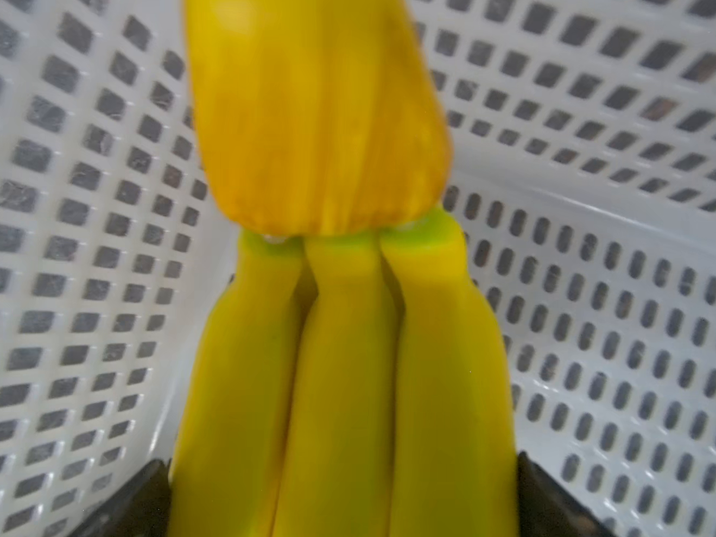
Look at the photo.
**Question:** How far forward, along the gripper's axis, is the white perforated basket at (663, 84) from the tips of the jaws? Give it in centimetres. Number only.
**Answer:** 4.2

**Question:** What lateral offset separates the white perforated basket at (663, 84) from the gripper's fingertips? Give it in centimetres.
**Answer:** right 8.0

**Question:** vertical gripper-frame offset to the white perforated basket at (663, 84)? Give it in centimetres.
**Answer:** up 8.6

